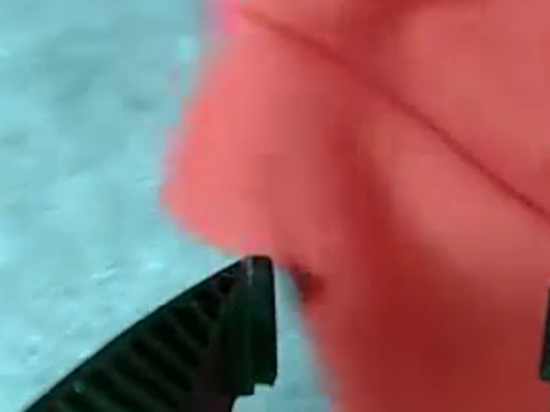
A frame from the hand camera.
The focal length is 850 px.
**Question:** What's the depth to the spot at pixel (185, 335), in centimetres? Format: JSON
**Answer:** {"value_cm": 11.2}

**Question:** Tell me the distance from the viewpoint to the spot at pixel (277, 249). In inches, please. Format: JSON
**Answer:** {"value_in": 5.9}

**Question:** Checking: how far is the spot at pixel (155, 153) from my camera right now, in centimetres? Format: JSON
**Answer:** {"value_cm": 14.6}

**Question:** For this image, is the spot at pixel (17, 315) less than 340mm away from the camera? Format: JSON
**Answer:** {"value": true}

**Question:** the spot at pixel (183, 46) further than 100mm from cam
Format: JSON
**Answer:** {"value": true}

